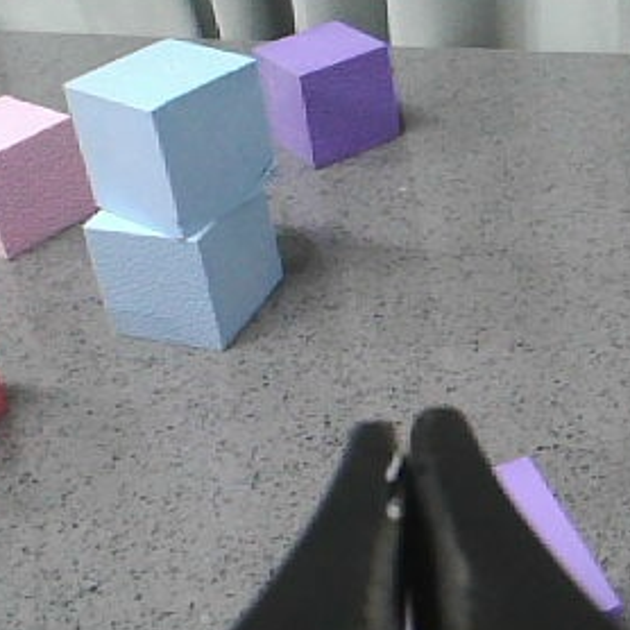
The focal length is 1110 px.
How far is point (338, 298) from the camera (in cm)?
52.9
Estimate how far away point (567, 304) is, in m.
0.504
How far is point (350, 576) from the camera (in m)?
0.082
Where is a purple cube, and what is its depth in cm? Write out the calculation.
Pixel: (331, 103)
Edge pixels: (317, 28), (345, 156)
Apparent size = sqrt((345 - 317)^2 + (156 - 28)^2) = 131 px
Real size: about 7.9 cm
Depth = focal length * real size / apparent size = 1110 * 7.9 / 131 = 66.9 cm
